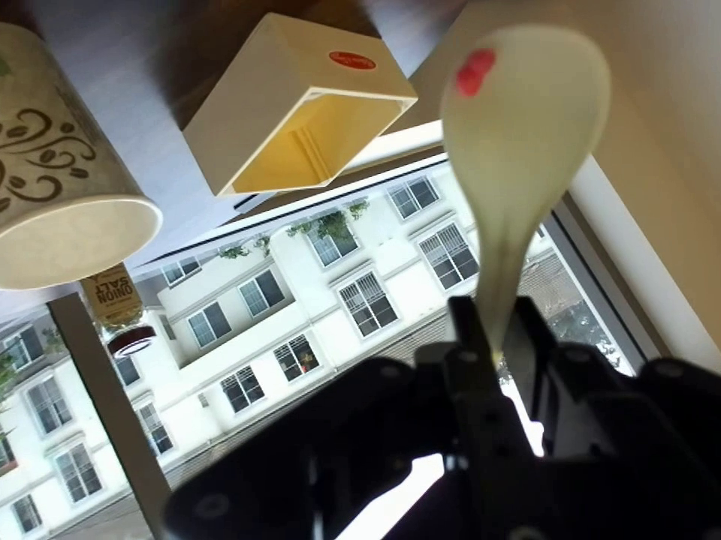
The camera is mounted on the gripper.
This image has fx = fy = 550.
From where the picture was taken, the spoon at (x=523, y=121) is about 0.141m away.
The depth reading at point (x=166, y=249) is 0.675m.
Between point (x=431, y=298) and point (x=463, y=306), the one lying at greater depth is point (x=431, y=298).
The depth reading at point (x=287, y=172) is 0.495m.
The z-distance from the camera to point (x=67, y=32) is 0.309m.
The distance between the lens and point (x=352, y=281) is 3.582m.
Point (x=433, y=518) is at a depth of 0.082m.
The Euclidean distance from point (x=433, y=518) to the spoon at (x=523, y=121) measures 0.101m.
